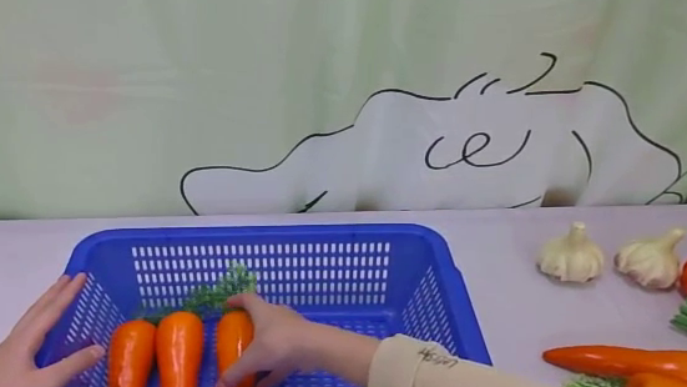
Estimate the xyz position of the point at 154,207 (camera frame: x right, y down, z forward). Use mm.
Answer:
(-232, 19, 713)

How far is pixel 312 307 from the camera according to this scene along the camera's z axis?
605mm

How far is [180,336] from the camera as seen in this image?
0.528 metres

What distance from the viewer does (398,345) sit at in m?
0.380

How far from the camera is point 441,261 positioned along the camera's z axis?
53.9 cm

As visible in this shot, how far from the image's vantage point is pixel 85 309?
19.84 inches

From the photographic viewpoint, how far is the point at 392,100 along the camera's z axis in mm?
660

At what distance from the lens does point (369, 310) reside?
0.608 meters

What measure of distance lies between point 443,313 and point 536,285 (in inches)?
7.47

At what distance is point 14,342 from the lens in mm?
413

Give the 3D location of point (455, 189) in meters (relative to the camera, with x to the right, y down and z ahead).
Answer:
(0.134, -0.004, 0.744)

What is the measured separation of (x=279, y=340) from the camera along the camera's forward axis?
432 mm

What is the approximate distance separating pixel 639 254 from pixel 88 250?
560 millimetres

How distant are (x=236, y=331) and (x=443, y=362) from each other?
0.748ft

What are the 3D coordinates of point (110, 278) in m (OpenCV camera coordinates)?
(-0.224, 0.090, 0.548)
